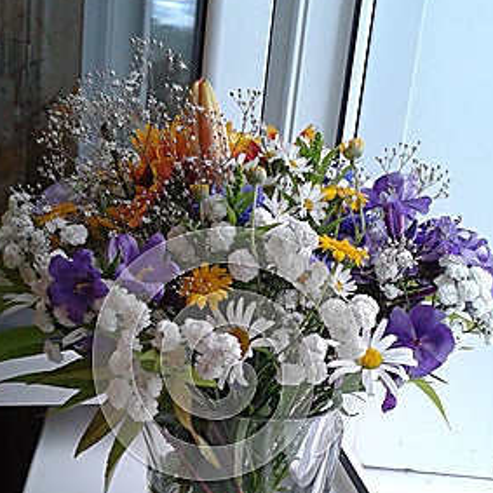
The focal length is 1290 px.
Along the camera's viewing axis, the white flower cluster at pixel 124,357 is 37 inches out.
The longest side of the white flower cluster at pixel 124,357 is approximately 4 inches.
